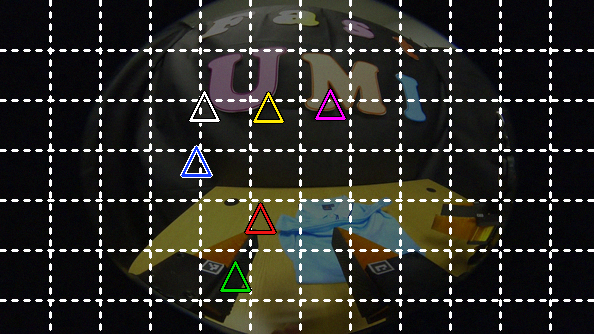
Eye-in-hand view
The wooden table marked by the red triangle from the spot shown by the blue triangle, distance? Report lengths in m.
The distance of the wooden table marked by the red triangle from the spot shown by the blue triangle is about 0.372 meters.
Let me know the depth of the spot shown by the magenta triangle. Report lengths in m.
The depth at the spot shown by the magenta triangle is 0.459 meters.
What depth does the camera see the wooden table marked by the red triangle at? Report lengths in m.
Measured from the camera, the wooden table marked by the red triangle is 0.357 meters away.
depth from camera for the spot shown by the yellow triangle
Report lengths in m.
From the look of it, the spot shown by the yellow triangle is 0.454 meters from the camera.
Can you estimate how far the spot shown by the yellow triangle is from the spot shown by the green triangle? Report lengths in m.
From the spot shown by the green triangle to the spot shown by the yellow triangle it is 0.507 meters.
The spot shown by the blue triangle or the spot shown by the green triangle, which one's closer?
When the spot shown by the green triangle and the spot shown by the blue triangle are compared by distance to the camera, the closer is the spot shown by the green triangle.
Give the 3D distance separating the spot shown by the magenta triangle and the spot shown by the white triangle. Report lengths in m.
The vector from the spot shown by the magenta triangle to the spot shown by the white triangle has a length of 0.460 meters.
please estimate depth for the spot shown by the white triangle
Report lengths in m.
Relative to the camera, the spot shown by the white triangle sits at a depth of 0.424 meters.
